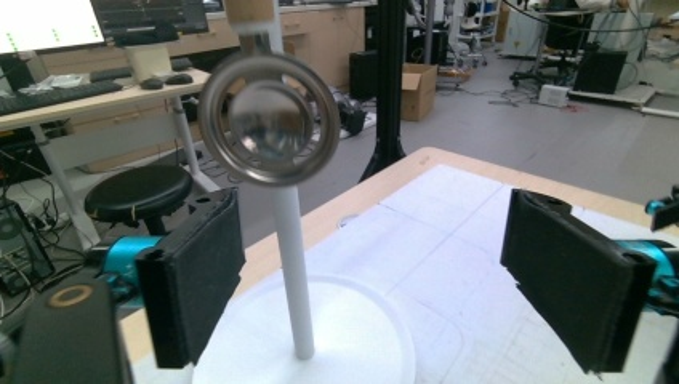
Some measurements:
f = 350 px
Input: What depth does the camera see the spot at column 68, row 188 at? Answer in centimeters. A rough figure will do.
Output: 160
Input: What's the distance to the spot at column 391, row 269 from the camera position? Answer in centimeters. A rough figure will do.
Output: 44
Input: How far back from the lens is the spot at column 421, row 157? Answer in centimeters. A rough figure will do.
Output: 76
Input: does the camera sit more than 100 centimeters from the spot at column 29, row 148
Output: Yes
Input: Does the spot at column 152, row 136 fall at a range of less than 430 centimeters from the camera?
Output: Yes
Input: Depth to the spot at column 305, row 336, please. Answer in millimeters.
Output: 310
